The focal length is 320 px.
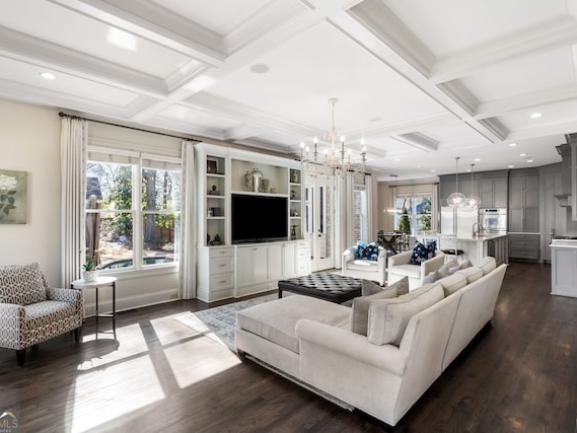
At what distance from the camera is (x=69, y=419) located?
2179 millimetres

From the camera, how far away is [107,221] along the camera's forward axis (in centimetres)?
456

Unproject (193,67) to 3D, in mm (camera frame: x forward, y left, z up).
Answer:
(3093, 941, 1467)

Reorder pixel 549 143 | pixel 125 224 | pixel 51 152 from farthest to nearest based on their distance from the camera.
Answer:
pixel 549 143
pixel 125 224
pixel 51 152

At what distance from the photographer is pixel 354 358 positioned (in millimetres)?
2199

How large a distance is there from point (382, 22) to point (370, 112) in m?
2.16

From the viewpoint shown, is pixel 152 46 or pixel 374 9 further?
pixel 152 46

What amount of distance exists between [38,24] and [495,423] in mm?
4473

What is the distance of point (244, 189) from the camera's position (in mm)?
6218

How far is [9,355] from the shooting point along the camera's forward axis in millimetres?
3124

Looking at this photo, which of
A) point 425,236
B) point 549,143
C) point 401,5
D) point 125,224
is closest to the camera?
point 401,5

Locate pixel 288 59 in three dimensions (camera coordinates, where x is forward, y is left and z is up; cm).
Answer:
(297, 0, 147)

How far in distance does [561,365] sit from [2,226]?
240 inches

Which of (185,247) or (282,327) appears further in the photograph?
(185,247)

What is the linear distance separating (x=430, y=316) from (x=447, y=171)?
29.8ft

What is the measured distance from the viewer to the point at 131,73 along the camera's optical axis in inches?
128

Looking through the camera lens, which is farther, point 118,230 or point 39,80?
point 118,230

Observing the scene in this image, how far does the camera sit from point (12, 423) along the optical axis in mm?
2106

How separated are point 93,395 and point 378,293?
2.40 meters

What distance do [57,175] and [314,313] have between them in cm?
372

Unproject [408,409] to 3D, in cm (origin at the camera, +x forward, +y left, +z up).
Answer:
(224, -83, -134)

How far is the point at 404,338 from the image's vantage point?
2.03 m

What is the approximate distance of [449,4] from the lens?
2273 millimetres
